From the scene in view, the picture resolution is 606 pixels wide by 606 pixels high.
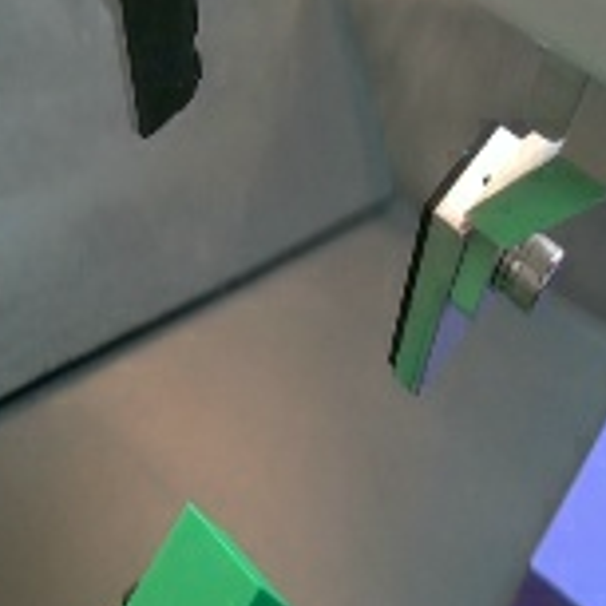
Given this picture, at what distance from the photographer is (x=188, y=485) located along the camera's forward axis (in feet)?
1.011

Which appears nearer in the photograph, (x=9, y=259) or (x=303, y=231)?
(x=9, y=259)

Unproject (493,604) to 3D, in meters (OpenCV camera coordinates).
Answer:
(0.090, 0.107, 0.297)

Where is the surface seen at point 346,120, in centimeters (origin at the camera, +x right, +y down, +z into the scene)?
(3.8, -12.3, 56.9)

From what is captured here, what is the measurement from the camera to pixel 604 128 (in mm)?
89

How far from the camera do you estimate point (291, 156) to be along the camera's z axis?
51.0 cm

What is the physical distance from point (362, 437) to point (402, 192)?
10.62 inches

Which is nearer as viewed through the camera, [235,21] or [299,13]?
[235,21]

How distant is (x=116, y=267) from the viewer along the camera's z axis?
378 millimetres

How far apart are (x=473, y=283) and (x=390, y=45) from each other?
1.636 feet

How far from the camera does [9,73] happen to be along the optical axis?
0.361 m

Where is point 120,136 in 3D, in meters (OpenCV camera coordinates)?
(-0.120, -0.082, 0.402)

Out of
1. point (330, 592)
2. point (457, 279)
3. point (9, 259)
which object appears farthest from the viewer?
point (9, 259)

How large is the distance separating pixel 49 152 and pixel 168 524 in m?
0.190

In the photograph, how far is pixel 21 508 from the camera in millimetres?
276

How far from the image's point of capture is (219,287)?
16.98 inches

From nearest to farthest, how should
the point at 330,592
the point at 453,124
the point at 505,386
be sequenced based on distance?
1. the point at 330,592
2. the point at 505,386
3. the point at 453,124

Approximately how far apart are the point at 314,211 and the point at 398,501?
23.3 cm

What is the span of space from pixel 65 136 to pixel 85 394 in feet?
0.408

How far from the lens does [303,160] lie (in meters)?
0.519

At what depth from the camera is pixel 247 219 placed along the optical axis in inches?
18.18

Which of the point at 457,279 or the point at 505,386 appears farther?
the point at 505,386

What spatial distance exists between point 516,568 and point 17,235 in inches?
11.80
